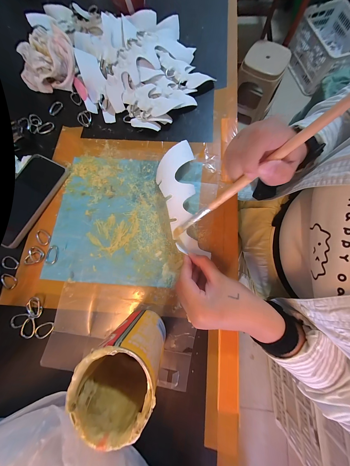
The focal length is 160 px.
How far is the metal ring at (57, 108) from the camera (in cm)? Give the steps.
Edges: (61, 102), (50, 115)
Physical span ≈ 3.4 cm
Span in the image = √((61 - 50)² + (115 - 102)²) = 17 px
Distance = focal length · physical span / span in the image = 160 · 3.4 / 17 = 32.0 cm
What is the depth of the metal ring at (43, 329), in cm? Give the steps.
Edges: (34, 335), (53, 326)
Physical span ≈ 3.2 cm
Span in the image = √((53 - 34)² + (335 - 326)²) = 21 px
Distance = focal length · physical span / span in the image = 160 · 3.2 / 21 = 24.4 cm
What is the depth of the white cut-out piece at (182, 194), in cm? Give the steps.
Edges: (176, 144), (196, 254)
Physical span ≈ 18.3 cm
Span in the image = √((196 - 176)² + (254 - 144)²) = 112 px
Distance = focal length · physical span / span in the image = 160 · 18.3 / 112 = 26.1 cm
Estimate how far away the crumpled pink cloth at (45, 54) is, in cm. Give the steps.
Edges: (52, 24), (52, 93)
Physical span ≈ 13.2 cm
Span in the image = 93 - 24 = 69 px
Distance = focal length · physical span / span in the image = 160 · 13.2 / 69 = 30.6 cm
